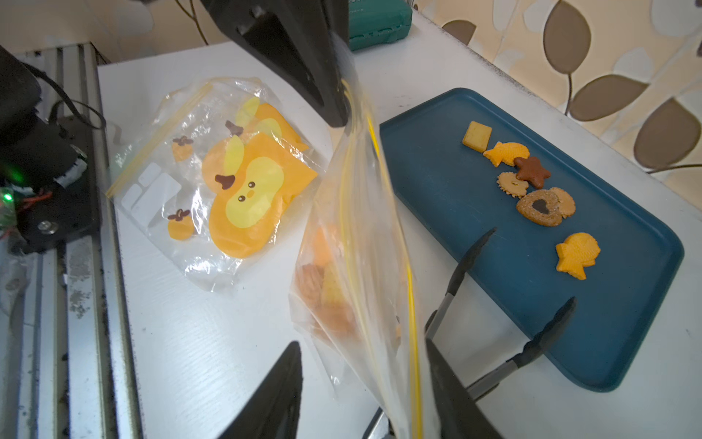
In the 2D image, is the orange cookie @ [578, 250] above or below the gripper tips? above
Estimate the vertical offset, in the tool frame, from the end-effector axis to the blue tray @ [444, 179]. 2.4 centimeters down
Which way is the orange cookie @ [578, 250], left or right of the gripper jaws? right
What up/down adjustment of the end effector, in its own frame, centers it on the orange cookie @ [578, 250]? 7.6 centimeters down
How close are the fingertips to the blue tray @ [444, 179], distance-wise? about 30.0 centimeters
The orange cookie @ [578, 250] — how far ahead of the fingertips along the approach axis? about 18.2 centimeters
